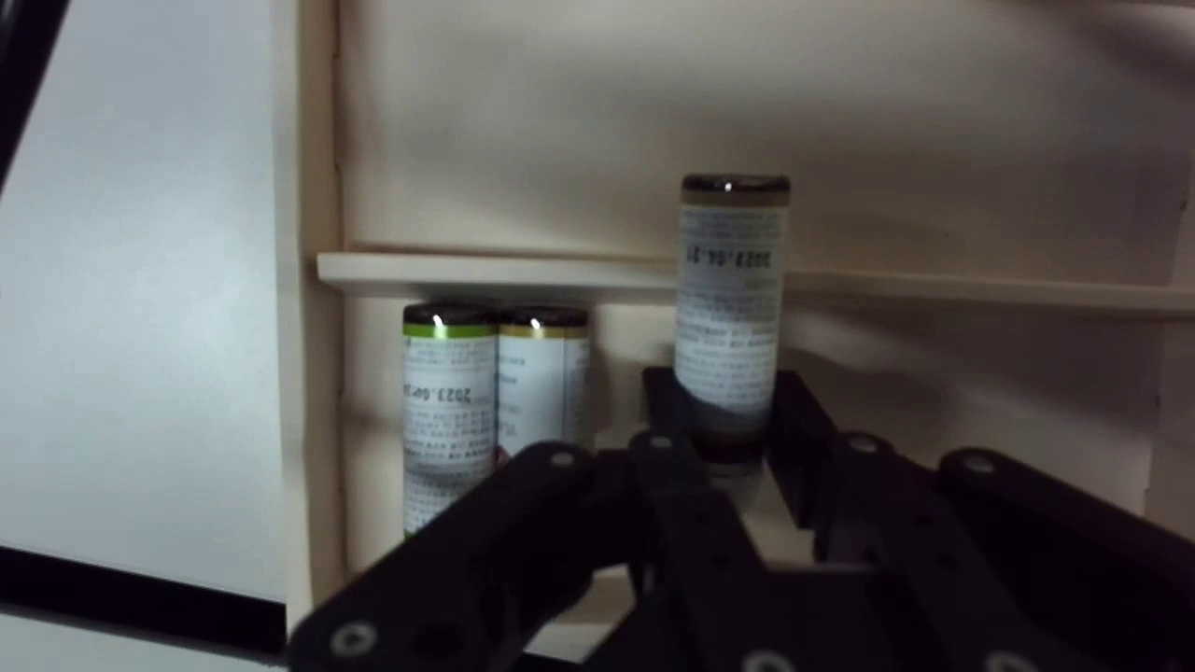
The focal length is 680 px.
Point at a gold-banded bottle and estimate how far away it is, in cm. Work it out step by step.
Pixel: (543, 392)
Endpoints: (498, 381), (587, 381)
Span in the image = 587 - 498 = 89 px
Actual span: about 2.2 cm
Distance from the camera = focal length * actual span / span in the image = 680 * 2.2 / 89 = 16.8 cm
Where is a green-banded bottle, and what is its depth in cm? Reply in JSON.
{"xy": [450, 421], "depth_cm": 16.4}
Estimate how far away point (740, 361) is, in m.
0.153
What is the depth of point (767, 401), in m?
0.159
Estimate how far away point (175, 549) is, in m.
0.187
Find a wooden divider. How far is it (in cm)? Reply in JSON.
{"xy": [485, 272], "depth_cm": 16.1}
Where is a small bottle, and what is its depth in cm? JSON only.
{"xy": [731, 308], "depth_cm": 15.0}
